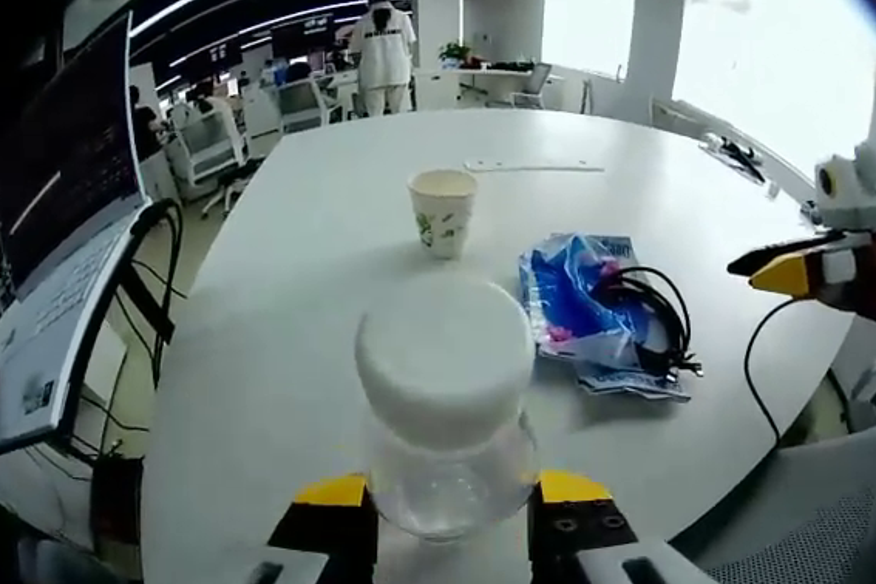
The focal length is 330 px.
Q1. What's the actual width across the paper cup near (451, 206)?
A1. 5.6 centimeters

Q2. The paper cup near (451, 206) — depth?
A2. 29.4 centimeters

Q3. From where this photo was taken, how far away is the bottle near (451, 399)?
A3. 5.0 centimeters

